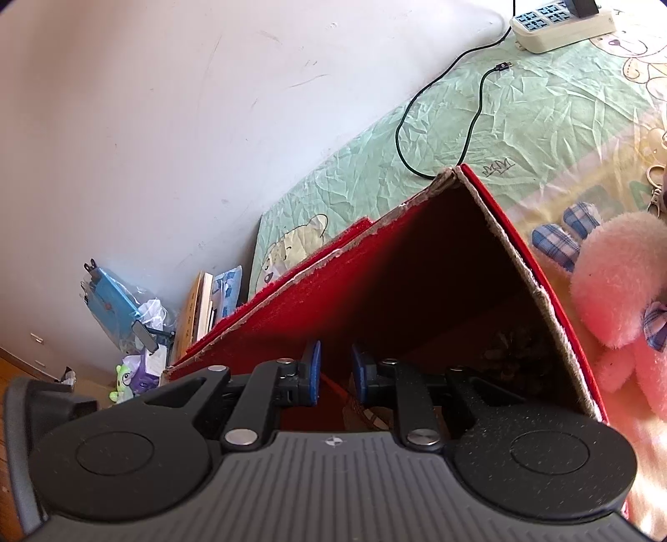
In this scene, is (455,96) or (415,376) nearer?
(415,376)

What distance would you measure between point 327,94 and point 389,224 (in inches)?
15.73

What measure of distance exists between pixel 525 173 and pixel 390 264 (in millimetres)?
187

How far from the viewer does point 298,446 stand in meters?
0.05

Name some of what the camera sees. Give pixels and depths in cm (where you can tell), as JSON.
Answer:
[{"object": "power strip", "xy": [559, 18]}, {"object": "black cable", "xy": [480, 101]}, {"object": "white wall", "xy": [166, 104], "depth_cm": 41.8}]

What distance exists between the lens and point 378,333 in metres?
0.22

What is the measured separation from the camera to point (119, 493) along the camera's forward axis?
0.106 ft

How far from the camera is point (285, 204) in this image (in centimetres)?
56.1

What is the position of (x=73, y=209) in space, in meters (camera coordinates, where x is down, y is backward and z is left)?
(-0.145, -0.542, 0.629)

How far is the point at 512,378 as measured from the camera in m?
0.15

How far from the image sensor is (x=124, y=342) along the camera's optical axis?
0.77 metres

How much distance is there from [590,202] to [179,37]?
560mm

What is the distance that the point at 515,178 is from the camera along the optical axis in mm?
248

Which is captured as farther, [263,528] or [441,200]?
[441,200]

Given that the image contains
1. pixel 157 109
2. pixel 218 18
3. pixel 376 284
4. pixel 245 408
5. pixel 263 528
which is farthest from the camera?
pixel 157 109

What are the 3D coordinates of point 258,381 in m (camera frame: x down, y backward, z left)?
(0.032, -0.082, 0.022)

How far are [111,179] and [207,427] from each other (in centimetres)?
66.0
